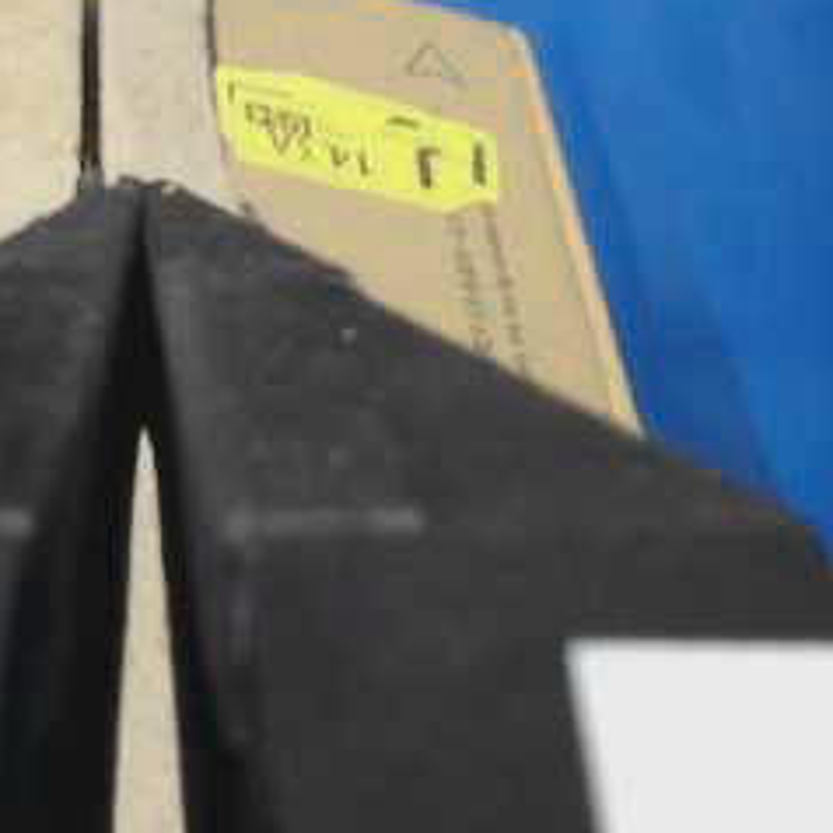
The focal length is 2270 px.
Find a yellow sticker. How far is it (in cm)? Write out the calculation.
Pixel: (313, 131)
Edges: (219, 105), (497, 178)
Size in the image = √((497 − 219)² + (178 − 105)²) = 287 px
True size ≈ 5.9 cm
Depth = focal length × true size / size in the image = 2270 × 5.9 / 287 = 46.7 cm
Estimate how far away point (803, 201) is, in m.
0.665
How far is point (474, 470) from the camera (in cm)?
10.3
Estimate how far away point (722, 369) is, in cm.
59.6
